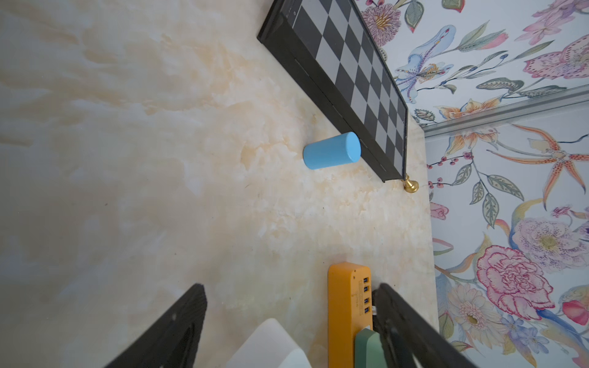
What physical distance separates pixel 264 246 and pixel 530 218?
2.381 feet

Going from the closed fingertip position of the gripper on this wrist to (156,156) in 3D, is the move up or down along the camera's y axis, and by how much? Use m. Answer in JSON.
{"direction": "up", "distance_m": 0.065}

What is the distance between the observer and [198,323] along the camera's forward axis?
0.089 metres

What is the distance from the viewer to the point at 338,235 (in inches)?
10.73

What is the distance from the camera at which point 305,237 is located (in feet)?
0.750

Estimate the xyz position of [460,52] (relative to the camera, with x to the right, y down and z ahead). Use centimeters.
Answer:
(34.4, -24.4, 42.2)

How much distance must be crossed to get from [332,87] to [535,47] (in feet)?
1.576

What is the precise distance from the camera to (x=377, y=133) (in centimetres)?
30.5

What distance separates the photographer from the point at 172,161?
0.471ft

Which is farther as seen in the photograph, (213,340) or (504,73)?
(504,73)

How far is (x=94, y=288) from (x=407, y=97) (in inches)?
26.86

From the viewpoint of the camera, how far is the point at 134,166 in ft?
0.420

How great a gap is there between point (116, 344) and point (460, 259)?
0.789 meters

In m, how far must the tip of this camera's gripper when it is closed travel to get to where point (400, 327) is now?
0.044

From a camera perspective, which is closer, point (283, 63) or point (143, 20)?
point (143, 20)

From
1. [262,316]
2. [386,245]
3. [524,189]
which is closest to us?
[262,316]

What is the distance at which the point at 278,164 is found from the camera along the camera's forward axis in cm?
21.2

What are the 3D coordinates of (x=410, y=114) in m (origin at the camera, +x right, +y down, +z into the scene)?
(0.332, -0.170, 0.579)

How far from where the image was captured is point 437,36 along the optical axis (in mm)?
390

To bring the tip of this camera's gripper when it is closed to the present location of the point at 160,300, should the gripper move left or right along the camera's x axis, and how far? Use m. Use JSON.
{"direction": "left", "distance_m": 0.083}

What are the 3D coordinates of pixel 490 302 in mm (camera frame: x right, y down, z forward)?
(532, 309, 552)

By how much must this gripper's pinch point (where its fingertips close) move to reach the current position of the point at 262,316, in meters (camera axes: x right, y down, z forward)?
(-0.026, 0.061, 0.084)

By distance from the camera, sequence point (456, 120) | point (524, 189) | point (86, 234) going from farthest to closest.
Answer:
point (456, 120)
point (524, 189)
point (86, 234)

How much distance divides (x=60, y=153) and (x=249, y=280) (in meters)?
0.142

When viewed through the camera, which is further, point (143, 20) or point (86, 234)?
point (143, 20)

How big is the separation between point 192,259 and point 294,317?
121 mm

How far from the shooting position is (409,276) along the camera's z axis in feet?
1.451
